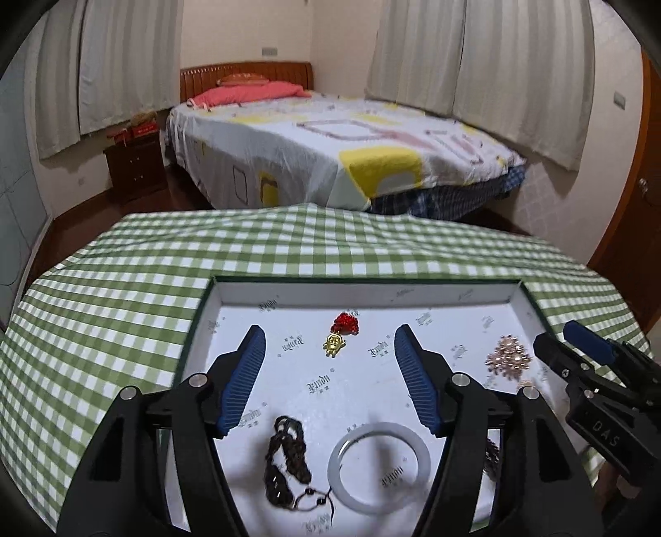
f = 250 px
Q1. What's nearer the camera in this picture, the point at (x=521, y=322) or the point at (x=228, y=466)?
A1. point at (x=228, y=466)

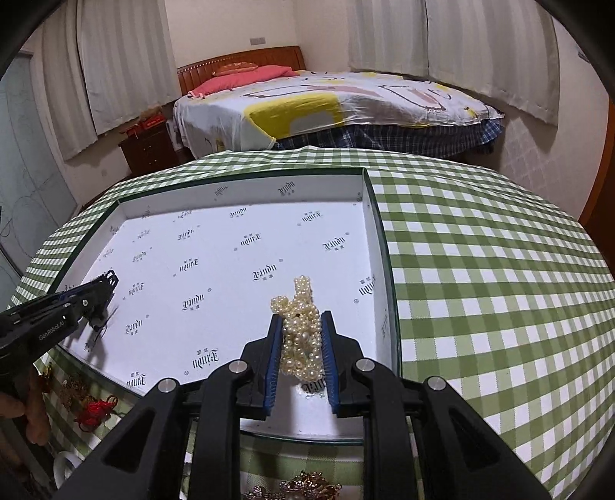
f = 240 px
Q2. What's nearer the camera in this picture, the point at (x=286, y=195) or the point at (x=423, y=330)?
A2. point at (x=423, y=330)

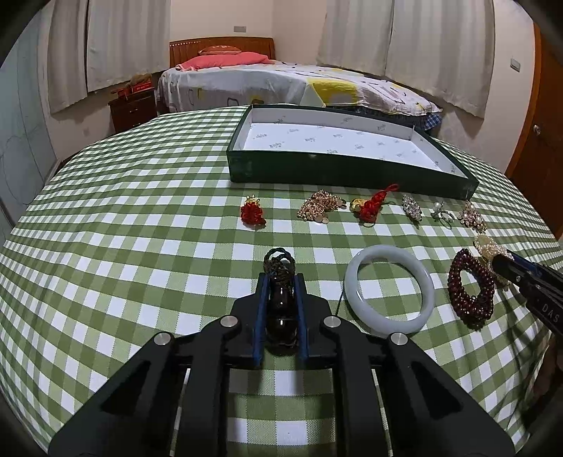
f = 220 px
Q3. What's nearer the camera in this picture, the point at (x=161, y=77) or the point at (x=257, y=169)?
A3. point at (x=257, y=169)

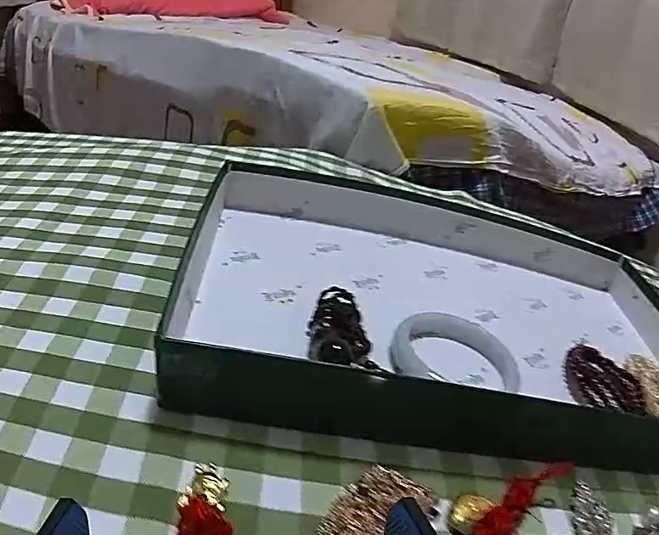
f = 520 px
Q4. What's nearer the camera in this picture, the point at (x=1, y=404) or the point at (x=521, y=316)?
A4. point at (x=1, y=404)

